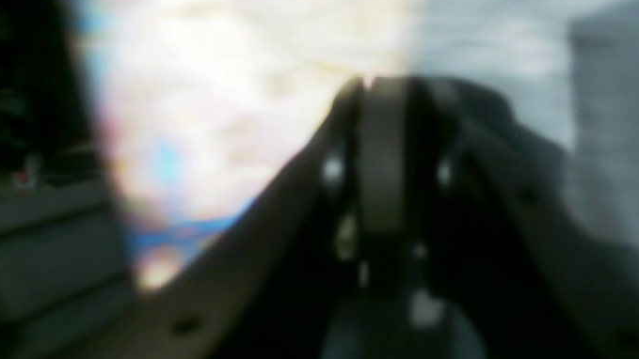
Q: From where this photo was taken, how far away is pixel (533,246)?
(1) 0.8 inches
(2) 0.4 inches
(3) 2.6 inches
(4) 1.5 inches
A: 3
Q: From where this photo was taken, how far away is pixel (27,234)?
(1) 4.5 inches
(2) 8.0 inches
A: 2
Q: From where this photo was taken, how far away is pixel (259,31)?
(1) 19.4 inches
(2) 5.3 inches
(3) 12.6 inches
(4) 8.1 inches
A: 2
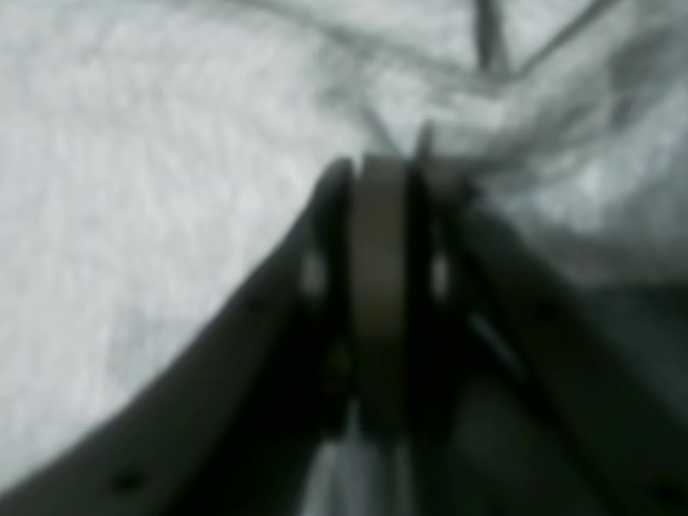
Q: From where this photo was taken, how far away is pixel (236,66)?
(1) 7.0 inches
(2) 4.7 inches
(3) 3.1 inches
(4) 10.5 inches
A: 2
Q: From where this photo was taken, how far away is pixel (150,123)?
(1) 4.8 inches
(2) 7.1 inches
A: 1
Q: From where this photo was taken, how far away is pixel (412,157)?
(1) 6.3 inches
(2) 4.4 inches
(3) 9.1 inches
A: 2
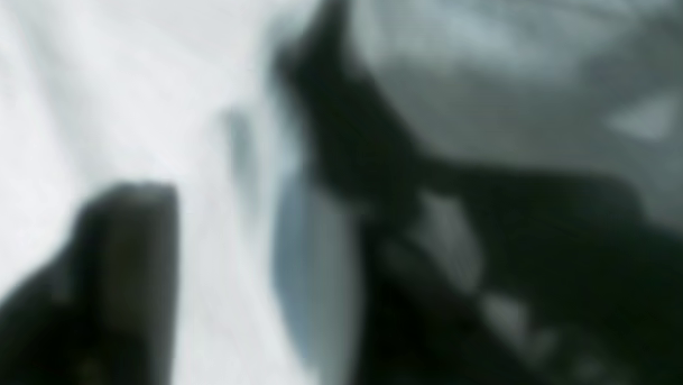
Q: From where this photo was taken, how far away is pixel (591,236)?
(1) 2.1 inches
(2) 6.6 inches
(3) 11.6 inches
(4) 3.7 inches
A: 2
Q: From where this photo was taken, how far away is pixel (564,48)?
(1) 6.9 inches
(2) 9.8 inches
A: 1
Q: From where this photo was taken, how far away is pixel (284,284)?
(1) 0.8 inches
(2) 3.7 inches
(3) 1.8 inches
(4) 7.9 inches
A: 4
